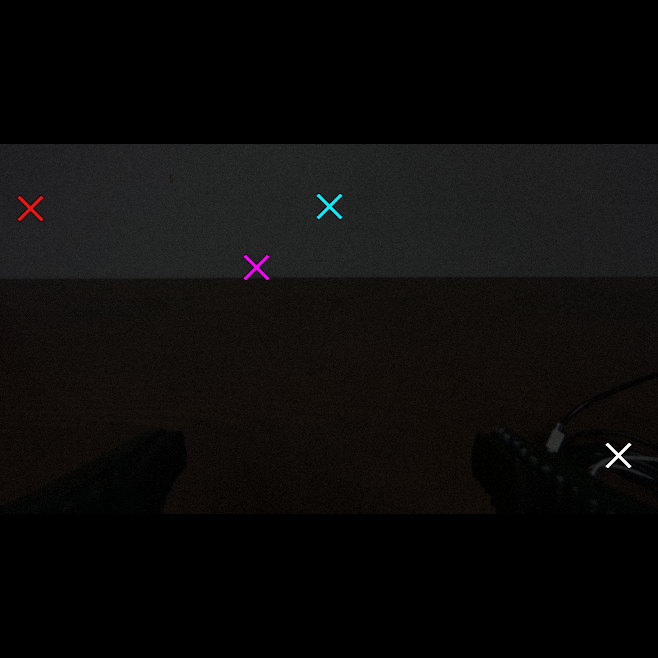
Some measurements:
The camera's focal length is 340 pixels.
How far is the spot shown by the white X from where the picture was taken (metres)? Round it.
About 0.27 m.
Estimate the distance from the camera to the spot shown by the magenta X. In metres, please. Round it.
About 0.61 m.
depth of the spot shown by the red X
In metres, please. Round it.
About 0.53 m.
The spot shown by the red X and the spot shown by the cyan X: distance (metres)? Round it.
About 0.48 m.
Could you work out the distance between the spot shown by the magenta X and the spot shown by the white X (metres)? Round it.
About 0.54 m.
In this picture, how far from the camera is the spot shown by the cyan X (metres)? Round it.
About 0.56 m.
